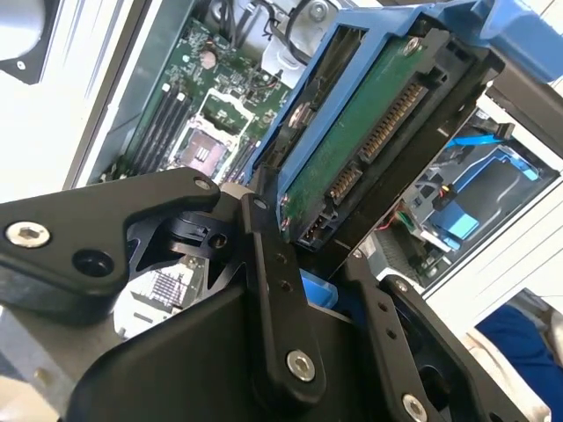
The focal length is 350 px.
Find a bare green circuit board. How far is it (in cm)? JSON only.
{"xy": [383, 83], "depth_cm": 10.6}
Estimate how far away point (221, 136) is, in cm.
48.4
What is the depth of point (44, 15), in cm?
43.3
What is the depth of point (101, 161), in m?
0.41
